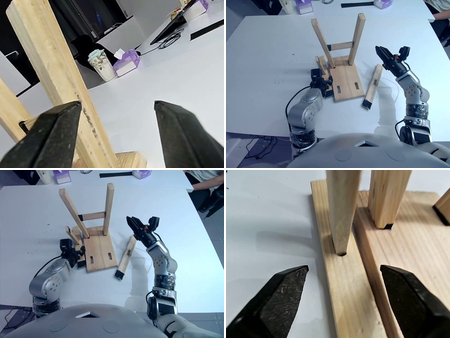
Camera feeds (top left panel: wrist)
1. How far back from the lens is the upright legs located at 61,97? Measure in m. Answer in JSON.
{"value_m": 0.161}
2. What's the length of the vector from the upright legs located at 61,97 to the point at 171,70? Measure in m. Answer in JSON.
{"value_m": 0.363}
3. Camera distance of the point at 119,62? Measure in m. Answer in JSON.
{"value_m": 0.728}
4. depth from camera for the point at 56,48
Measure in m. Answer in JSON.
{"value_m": 0.162}
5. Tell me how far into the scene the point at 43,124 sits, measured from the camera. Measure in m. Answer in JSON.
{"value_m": 0.072}
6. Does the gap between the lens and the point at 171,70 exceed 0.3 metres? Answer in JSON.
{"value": true}
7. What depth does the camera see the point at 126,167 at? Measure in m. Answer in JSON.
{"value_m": 0.209}
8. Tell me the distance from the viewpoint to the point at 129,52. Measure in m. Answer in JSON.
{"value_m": 0.754}
